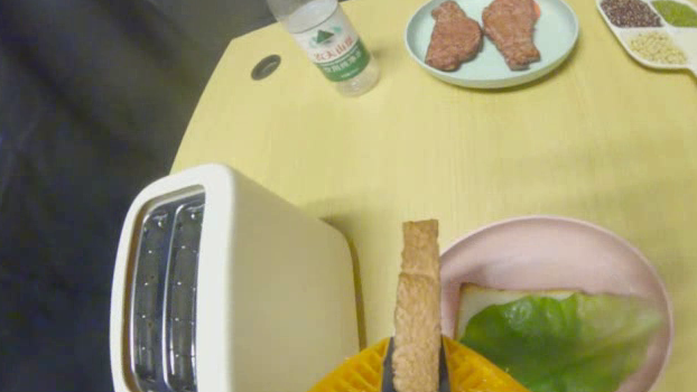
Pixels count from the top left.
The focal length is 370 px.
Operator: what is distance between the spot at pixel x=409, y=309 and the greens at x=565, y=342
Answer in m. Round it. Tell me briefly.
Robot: Estimated: 0.16 m.
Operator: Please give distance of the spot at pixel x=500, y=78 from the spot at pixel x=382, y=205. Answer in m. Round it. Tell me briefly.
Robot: Somewhere around 0.19 m.
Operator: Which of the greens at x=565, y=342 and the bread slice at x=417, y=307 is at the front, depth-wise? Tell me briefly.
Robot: Going with the bread slice.
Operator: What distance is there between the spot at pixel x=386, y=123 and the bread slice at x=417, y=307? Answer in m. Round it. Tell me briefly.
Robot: Just about 0.31 m.
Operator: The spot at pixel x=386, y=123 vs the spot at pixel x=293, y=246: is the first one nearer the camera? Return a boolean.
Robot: False
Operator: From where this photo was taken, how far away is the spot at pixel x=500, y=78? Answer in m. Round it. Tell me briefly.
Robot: Maybe 0.33 m.
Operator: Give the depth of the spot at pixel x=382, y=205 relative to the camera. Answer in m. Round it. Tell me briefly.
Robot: Close to 0.35 m.
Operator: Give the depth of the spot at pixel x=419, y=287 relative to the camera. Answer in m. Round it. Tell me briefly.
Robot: Depth: 0.13 m.
